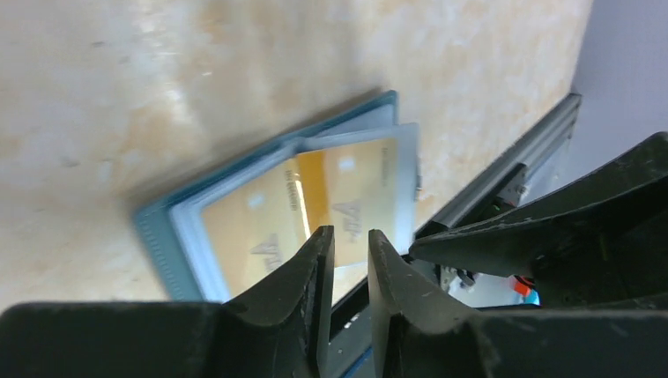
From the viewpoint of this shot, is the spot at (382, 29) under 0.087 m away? nope
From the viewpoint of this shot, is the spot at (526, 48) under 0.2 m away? nope
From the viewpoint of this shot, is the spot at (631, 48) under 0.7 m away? yep
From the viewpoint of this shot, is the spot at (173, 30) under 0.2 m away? yep
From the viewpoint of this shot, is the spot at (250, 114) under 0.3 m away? yep
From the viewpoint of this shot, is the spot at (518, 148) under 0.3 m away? nope
